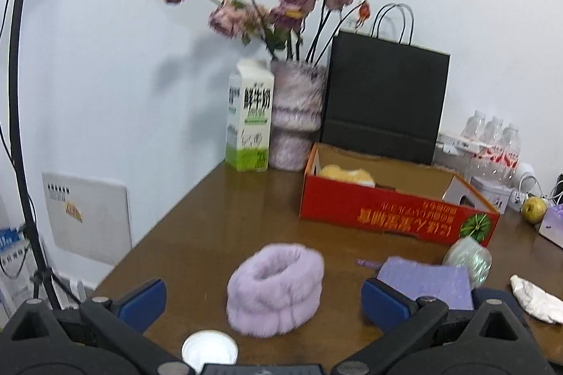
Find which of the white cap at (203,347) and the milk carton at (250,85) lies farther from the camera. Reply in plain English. Given the white cap at (203,347) and the milk carton at (250,85), the farther one from the lens is the milk carton.
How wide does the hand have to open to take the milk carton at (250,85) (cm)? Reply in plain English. The real width of the milk carton at (250,85) is roughly 8.8 centimeters.
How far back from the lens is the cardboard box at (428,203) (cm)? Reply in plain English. The cardboard box at (428,203) sits 40.0 centimeters from the camera.
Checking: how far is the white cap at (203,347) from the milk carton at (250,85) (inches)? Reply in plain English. The vector from the white cap at (203,347) to the milk carton at (250,85) has a length of 19.5 inches.
